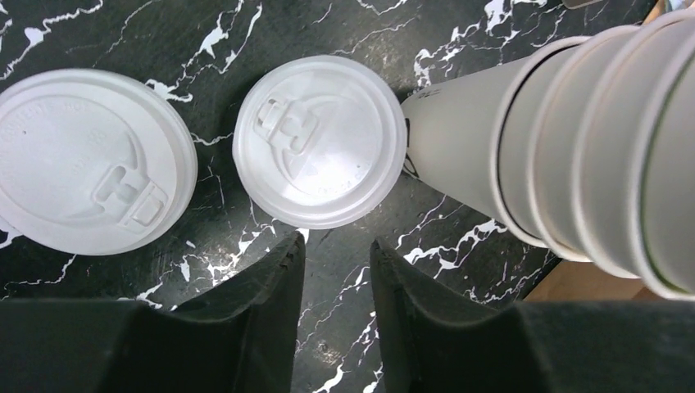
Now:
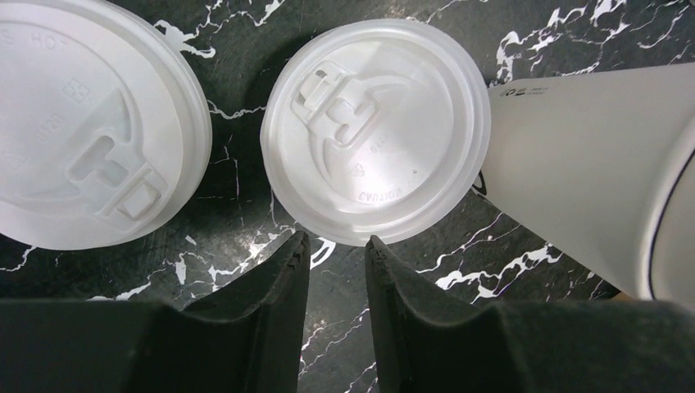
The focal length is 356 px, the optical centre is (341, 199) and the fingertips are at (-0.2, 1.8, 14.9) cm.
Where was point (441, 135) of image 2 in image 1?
[369, 135]
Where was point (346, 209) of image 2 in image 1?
[310, 203]
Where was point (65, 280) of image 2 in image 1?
[95, 287]
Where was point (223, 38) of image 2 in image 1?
[197, 86]
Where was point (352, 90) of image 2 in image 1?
[297, 110]
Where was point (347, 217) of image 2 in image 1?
[312, 209]
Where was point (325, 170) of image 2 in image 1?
[287, 174]
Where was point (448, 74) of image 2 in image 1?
[368, 90]
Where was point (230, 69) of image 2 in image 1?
[205, 107]
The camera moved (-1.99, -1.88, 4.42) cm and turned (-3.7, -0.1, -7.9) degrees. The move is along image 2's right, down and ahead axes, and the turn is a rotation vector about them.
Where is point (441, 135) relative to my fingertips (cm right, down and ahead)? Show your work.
Match in image 1: (369, 135)
Lens distortion: small
Without the rotation = (369, 135) rotated by (3.7, 0.1, 7.9) degrees = (380, 116)
Shift in x = 380 − 441 = -61 px
Pixels from centre = 380 − 341 = 39 px
Depth = (focal length × move right − pixels from centre × move ahead) / shift = (356 × (-1.99) − 39 × 4.42) / (-61) = (-708.44 − 172.38) / (-61) = -880.82 / (-61) = 14.4 cm
Right of the camera = (x − centre x) × depth / focal length = (441 − 341) × 14.4 / 356 = 4.0 cm
Down from the camera = (y − centre y) × depth / focal length = (135 − 199) × 14.4 / 356 = -2.6 cm
Offset = (right, down, depth) − fingertips = (4.0, -2.6, 14.4) − (-0.2, 1.8, 14.9) = (4.2, -4.4, -0.5) cm
Would closing now pinch that exact spot? no
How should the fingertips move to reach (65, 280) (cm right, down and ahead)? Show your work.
Match in image 1: (95, 287)
Lens distortion: small
Without the rotation = (95, 287) rotated by (3.7, 0.1, 7.9) degrees = (90, 229)
Shift in y = 229 − 280 = -51 px
Pixels from centre = 229 − 199 = 30 px
Depth = (focal length × move down − pixels from centre × move ahead) / shift = (356 × (-1.88) − 30 × 4.42) / (-51) = (-669.28 − 132.6) / (-51) = -801.88 / (-51) = 15.7 cm
Right of the camera ≈ -12.4 cm
Down from the camera ≈ 3.6 cm
Offset = (right, down, depth) − fingertips = (-12.4, 3.6, 15.7) − (-0.2, 1.8, 14.9) = (-12.2, 1.8, 0.8) cm
Would closing now pinch that exact spot? no
